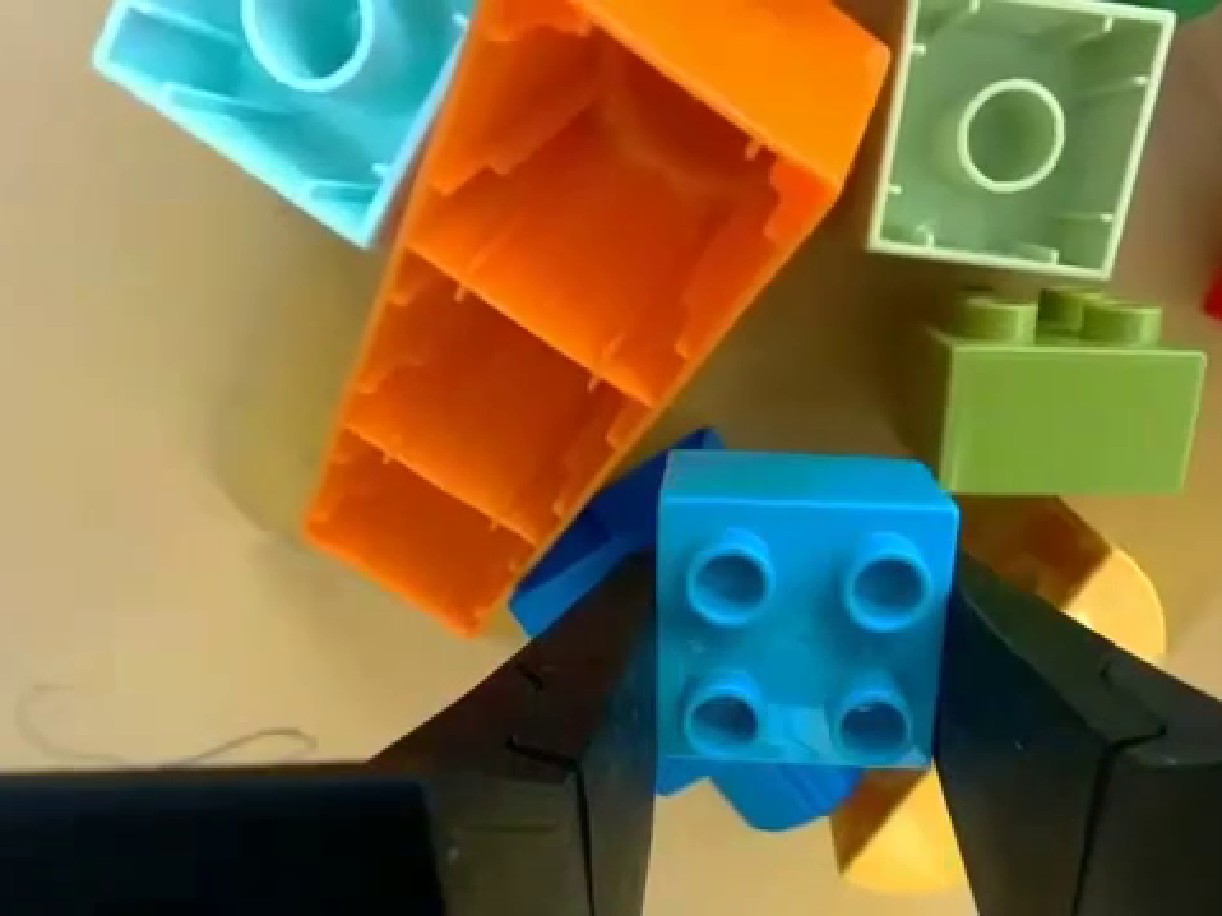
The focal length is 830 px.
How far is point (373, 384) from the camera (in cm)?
10.3
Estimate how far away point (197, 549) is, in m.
0.148
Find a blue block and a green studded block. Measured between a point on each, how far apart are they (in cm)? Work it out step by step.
Blue block: pixel (809, 539), depth ≈ 8.7 cm
Green studded block: pixel (1047, 394), depth ≈ 10.5 cm
Offset across the image ≈ 3.6 cm
Depth offset = 10.5 - 8.7 = 1.8 cm
Distance = sqrt(offset across the image^2 + depth offset^2) = sqrt(3.6^2 + 1.8^2) = 4.0 cm
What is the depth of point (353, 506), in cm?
11.9
